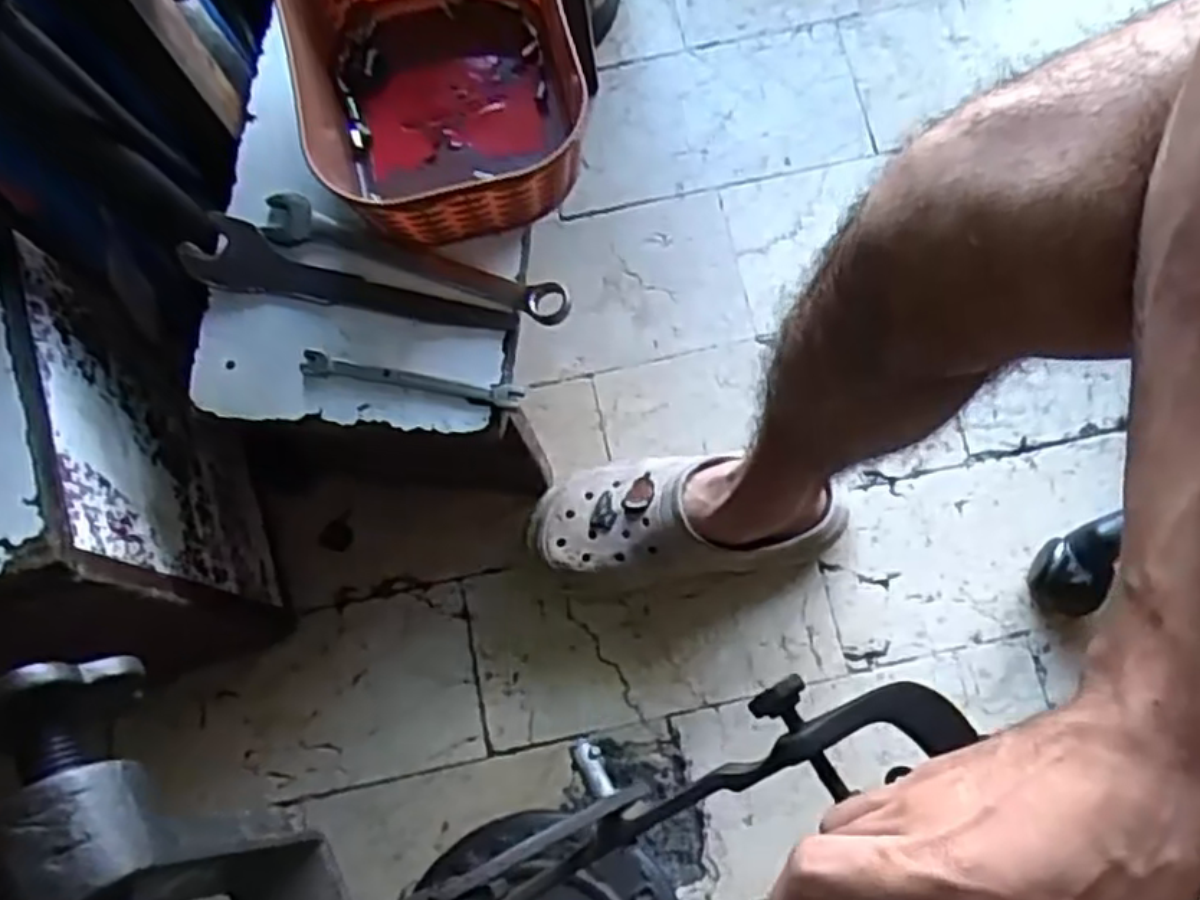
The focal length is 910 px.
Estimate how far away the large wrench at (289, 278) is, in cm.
55.8
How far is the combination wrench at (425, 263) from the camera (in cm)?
56.1
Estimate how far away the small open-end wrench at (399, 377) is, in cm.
54.5
